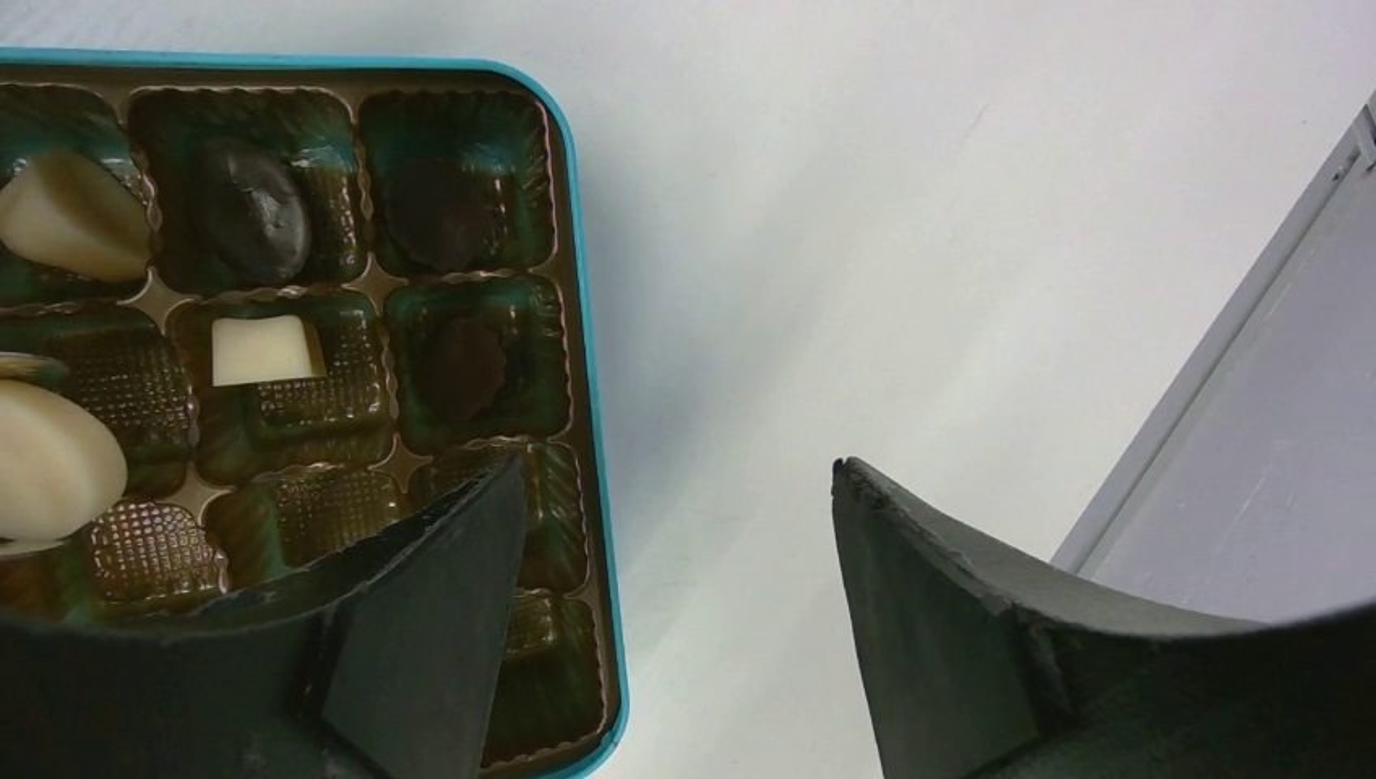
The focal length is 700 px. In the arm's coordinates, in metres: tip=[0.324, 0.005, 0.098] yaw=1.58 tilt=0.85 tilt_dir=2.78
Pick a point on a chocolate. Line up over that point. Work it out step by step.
Chocolate: pixel (260, 349)
Where the gripper would land: (577, 414)
Offset right in the picture ~ -0.085 m
Offset up in the picture ~ 0.025 m
Picture right, in the arm's axes = (cos(yaw), sin(yaw)) = (cos(1.58), sin(1.58)) = (-0.009, 1.000)
Picture up, in the arm's axes = (-sin(yaw), cos(yaw)) = (-1.000, -0.009)
Move = offset right * picture right + offset up * picture up = -0.085 * (-0.009, 1.000) + 0.025 * (-1.000, -0.009) = (-0.024, -0.085) m
New position = tip + move = (0.324, 0.005) + (-0.024, -0.085) = (0.300, -0.080) m
Length of the move = sqrt((-0.024)**2 + (-0.085)**2) = 0.088 m
Lined up before moving (within 0.02 m)? 0.088 >= 0.02, so no
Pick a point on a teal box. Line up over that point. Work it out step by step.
Teal box: pixel (581, 325)
Where the gripper would land: (577, 414)
Offset right in the picture ~ -0.014 m
Offset up in the picture ~ 0.030 m
Picture right, in the arm's axes = (cos(yaw), sin(yaw)) = (cos(1.58), sin(1.58)) = (-0.009, 1.000)
Picture up, in the arm's axes = (-sin(yaw), cos(yaw)) = (-1.000, -0.009)
Move = offset right * picture right + offset up * picture up = -0.014 * (-0.009, 1.000) + 0.030 * (-1.000, -0.009) = (-0.030, -0.014) m
New position = tip + move = (0.324, 0.005) + (-0.030, -0.014) = (0.294, -0.009) m
Length of the move = sqrt((-0.030)**2 + (-0.014)**2) = 0.033 m
Lined up before moving (within 0.02 m)? 0.033 >= 0.02, so no
